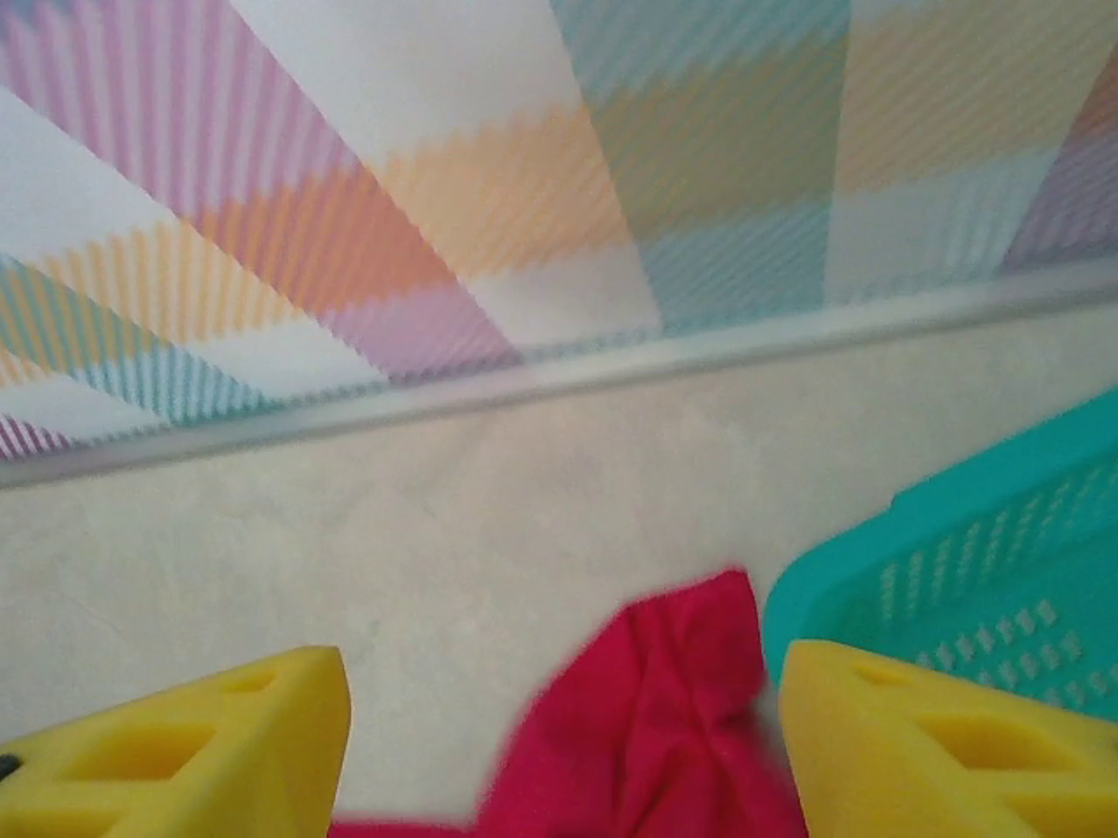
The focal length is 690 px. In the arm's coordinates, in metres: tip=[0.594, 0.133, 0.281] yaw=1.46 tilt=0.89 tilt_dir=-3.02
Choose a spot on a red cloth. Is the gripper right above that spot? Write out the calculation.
Red cloth: at (641, 742)
Spot straight below the gripper: (705, 699)
Error right in the picture ≈ -0.031 m
Error up in the picture ≈ -0.020 m
Picture right, in the arm's axes = (cos(yaw), sin(yaw)) = (cos(1.46), sin(1.46)) = (0.111, 0.994)
Picture up, in the arm's axes = (-sin(yaw), cos(yaw)) = (-0.994, 0.111)
Move = error right × picture right + error up × picture up = -0.031 × (0.111, 0.994) + (-0.020) × (-0.994, 0.111) = (0.016, -0.033) m
Target = tip + move = (0.594, 0.133) + (0.016, -0.033) = (0.610, 0.100) m
Distance to move = √(0.016² + (-0.033)²) = 0.037 m
Lined up (within 0.02 m)? 0.037 ≥ 0.02, so no
